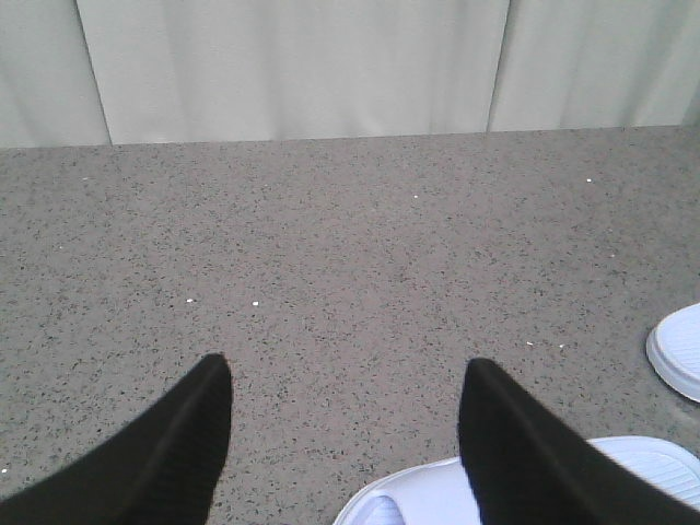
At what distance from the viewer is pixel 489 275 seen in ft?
1.576

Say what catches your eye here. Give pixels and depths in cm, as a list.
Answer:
- flat slipper (416,506): 29.1 cm

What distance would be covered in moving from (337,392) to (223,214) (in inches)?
8.82

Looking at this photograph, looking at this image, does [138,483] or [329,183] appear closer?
[138,483]

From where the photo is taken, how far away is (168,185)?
55.6 centimetres

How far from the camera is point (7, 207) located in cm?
51.9

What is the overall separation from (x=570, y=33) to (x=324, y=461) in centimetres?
50.3

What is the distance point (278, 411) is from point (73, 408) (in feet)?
0.452

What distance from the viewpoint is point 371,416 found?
0.373m

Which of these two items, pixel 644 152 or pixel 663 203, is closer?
pixel 663 203

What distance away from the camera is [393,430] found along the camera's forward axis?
366 mm

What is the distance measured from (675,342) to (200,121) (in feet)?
1.632

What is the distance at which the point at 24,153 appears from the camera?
23.02 inches

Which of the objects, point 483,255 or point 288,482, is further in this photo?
point 483,255

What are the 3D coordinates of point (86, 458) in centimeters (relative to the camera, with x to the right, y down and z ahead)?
(-3.6, 2.9, 7.4)

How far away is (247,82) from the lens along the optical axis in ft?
1.903

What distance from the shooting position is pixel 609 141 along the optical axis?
0.657 metres

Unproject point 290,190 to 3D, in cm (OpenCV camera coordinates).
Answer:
(-6.3, -5.2, 55.9)
